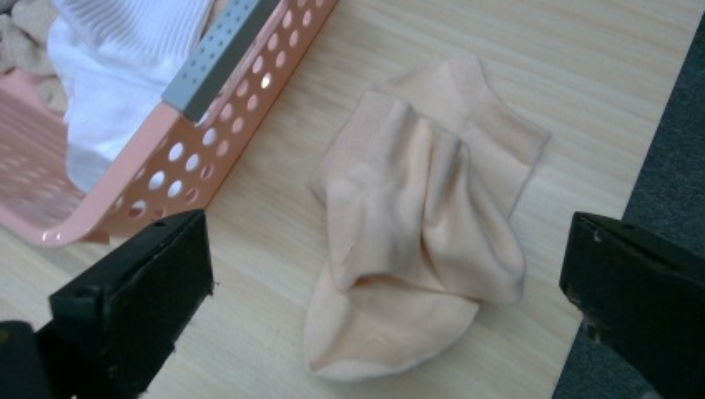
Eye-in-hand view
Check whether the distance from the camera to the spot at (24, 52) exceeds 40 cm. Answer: No
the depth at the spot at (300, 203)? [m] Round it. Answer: Approx. 0.21 m
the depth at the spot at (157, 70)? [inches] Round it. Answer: Approx. 8 in
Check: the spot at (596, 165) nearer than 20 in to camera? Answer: Yes
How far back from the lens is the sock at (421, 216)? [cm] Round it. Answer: Approx. 18 cm
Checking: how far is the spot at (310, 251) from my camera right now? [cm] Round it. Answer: Approx. 20 cm
